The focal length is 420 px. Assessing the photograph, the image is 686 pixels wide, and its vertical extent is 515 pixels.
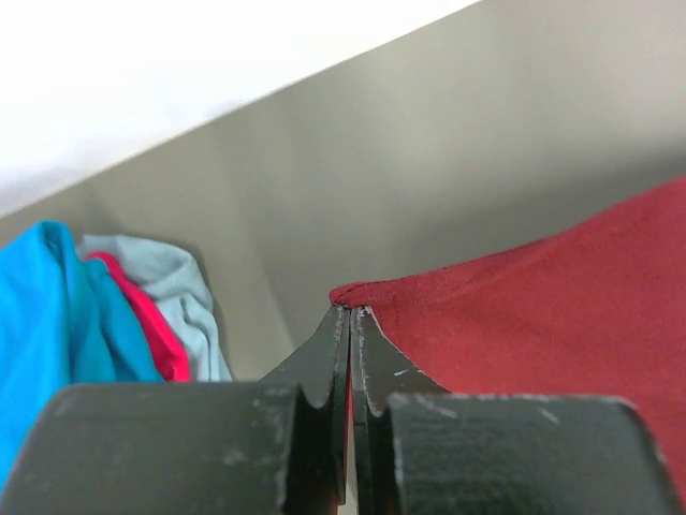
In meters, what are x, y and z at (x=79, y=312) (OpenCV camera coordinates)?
(-0.135, 0.028, 0.215)

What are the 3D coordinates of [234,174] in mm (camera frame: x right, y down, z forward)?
(-70, -54, 272)

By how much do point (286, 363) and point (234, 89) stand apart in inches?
8.23

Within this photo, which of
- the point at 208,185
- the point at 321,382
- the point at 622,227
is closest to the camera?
the point at 321,382

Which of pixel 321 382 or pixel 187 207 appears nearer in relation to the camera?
pixel 321 382

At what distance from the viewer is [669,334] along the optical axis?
236 millimetres

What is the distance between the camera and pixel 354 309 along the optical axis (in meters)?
0.138

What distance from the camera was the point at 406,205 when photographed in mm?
257

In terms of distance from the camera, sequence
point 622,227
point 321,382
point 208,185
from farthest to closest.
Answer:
point 208,185 > point 622,227 > point 321,382

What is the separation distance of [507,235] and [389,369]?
0.617 feet

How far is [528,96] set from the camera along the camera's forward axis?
0.809 feet

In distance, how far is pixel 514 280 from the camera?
0.244 m

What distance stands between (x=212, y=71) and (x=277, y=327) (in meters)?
0.155

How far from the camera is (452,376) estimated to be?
25.1cm

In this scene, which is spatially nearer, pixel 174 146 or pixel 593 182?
pixel 593 182

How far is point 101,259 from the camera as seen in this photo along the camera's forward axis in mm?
260

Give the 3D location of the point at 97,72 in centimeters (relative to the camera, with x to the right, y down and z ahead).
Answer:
(-11.5, -8.7, 19.5)

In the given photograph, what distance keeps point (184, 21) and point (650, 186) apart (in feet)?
0.856

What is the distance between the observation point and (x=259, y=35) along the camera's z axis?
0.701 ft

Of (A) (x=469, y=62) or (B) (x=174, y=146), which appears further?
(B) (x=174, y=146)

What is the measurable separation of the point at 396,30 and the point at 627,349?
9.24 inches

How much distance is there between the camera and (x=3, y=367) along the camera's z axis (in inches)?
7.86

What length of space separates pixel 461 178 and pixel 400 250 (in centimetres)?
5.6
